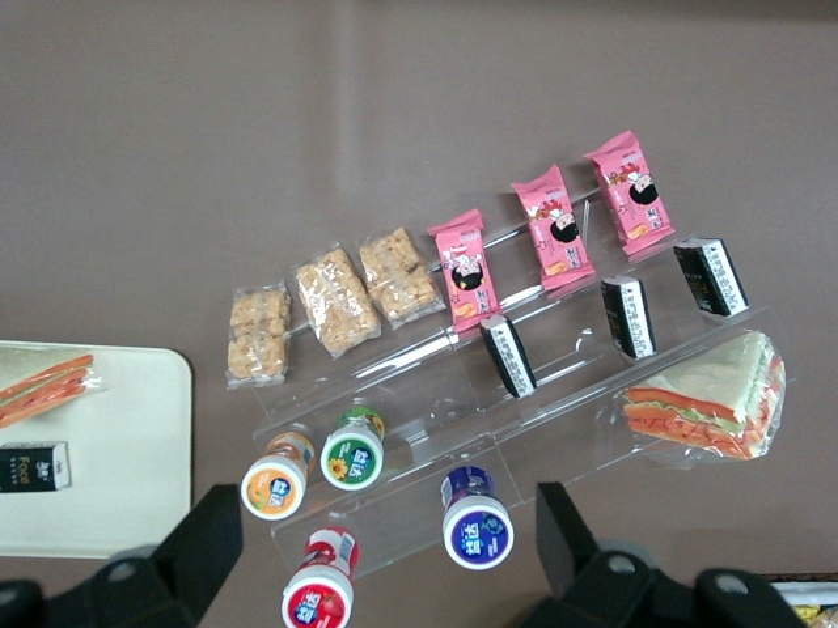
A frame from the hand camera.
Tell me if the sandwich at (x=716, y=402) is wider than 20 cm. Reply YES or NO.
NO

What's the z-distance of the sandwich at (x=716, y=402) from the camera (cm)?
38.5 cm

